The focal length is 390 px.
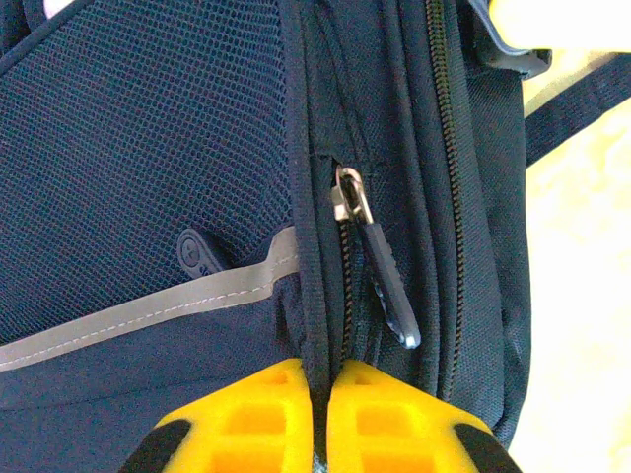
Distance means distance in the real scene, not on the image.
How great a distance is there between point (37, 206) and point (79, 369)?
0.060 metres

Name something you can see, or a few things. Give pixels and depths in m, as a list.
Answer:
- bag (148, 148): 0.121 m

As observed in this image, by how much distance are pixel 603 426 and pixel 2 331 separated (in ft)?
1.026

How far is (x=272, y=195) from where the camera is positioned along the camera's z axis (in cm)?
10.3

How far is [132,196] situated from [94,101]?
1.38 inches

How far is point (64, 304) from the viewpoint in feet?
0.453

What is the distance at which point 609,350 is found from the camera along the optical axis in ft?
0.743

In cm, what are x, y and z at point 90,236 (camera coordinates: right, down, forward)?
(-7.8, 0.0, 13.3)

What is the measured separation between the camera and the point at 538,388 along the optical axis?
22.9 cm

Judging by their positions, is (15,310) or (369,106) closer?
(369,106)

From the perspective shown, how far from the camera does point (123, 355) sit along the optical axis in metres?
0.127

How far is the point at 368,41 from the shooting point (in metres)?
0.108

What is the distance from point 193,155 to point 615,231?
239 millimetres

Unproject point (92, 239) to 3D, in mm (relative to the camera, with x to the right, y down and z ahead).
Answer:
(-77, 1, 132)

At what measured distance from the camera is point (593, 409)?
0.228 m

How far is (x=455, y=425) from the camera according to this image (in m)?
0.063

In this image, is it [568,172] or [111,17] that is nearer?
[111,17]

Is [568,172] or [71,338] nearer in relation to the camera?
[71,338]
